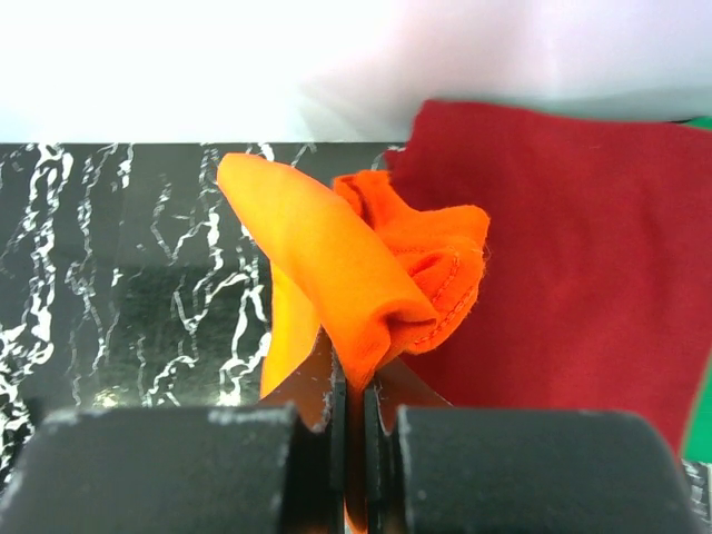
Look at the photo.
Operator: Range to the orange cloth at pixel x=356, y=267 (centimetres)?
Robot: 11.0 cm or so.
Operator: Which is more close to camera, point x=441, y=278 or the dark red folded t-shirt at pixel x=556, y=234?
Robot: Point x=441, y=278, I think.
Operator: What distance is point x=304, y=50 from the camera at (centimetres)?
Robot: Maybe 26.7 cm.
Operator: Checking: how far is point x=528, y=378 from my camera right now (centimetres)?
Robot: Maybe 27.0 cm.
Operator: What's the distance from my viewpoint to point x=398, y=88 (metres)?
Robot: Somewhere near 0.301 m.
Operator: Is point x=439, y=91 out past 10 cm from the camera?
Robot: Yes.
